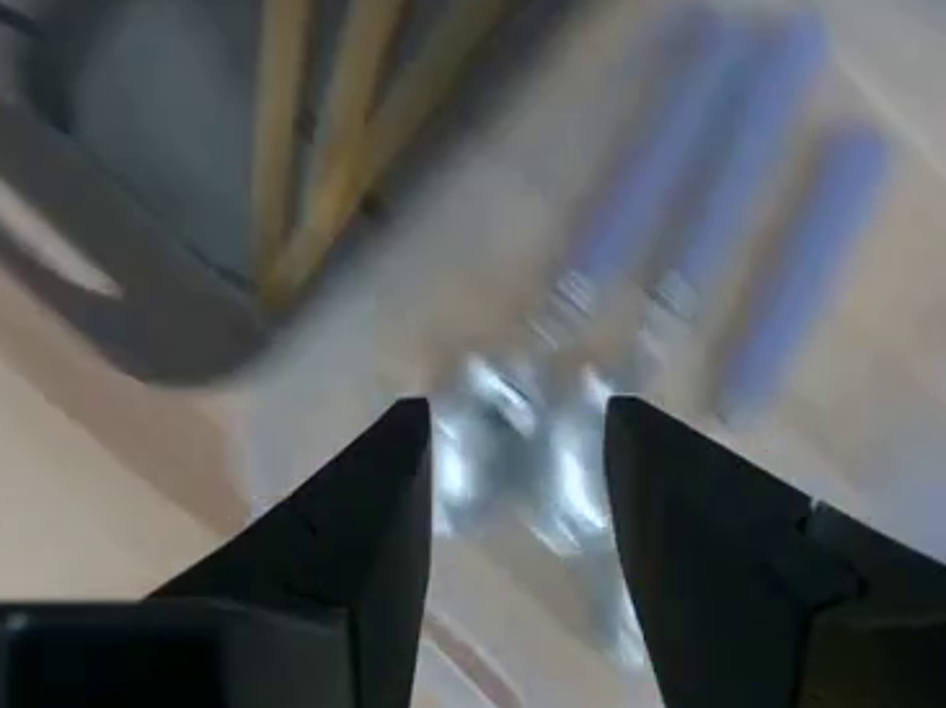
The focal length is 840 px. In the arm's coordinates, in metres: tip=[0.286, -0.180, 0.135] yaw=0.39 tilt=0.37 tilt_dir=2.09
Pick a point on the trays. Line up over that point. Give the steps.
Trays: pixel (513, 492)
Going straight down, the gripper lands at: (512, 347)
Error right in the image ~ 0.000 m
Error up in the image ~ -0.041 m
Image right, in the arm's axes = (cos(yaw), sin(yaw)) = (cos(0.39), sin(0.39)) = (0.925, 0.380)
Image up, in the arm's axes = (-sin(yaw), cos(yaw)) = (-0.380, 0.925)
Move = error right * image right + error up * image up = 0.000 * (0.925, 0.380) + (-0.041) * (-0.380, 0.925) = (0.016, -0.038) m
New position = tip + move = (0.286, -0.180) + (0.016, -0.038) = (0.302, -0.218) m
Length of the move = sqrt(0.016**2 + (-0.038)**2) = 0.041 m
Lined up before the move (within 0.02 m)? 0.041 >= 0.02, so no
